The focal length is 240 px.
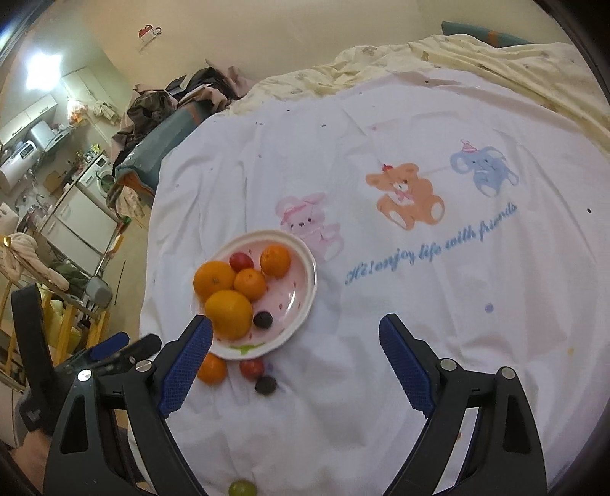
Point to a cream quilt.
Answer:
(495,61)

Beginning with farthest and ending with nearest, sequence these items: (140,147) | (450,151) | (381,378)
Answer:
(140,147)
(450,151)
(381,378)

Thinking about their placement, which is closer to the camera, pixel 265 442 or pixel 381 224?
pixel 265 442

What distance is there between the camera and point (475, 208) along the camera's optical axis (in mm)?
249

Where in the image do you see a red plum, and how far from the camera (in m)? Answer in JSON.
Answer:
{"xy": [251, 367], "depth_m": 0.242}

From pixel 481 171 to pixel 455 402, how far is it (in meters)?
0.373

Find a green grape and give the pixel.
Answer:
[242, 488]

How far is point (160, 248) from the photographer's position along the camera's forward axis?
17.88 inches

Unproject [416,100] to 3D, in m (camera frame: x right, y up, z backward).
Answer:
(0.302, 0.384, -0.440)

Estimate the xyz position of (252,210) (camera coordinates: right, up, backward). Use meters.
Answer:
(-0.078, 0.077, -0.409)

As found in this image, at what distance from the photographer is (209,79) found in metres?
0.934

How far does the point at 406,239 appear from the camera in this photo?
0.889 ft

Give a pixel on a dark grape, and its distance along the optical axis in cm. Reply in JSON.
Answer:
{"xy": [265, 385], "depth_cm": 23.5}

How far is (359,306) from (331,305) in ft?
0.117

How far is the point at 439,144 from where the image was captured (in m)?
0.336

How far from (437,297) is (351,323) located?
10.4 centimetres

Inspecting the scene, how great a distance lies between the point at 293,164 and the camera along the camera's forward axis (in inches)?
18.10

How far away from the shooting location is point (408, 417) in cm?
16.0

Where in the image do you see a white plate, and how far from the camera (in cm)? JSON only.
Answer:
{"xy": [305, 293], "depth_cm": 28.7}

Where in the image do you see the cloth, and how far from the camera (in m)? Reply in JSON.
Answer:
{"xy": [419, 305], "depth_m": 0.225}

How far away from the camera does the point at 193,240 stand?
0.429m

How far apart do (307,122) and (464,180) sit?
1.377ft

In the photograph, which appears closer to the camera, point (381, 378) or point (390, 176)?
point (381, 378)
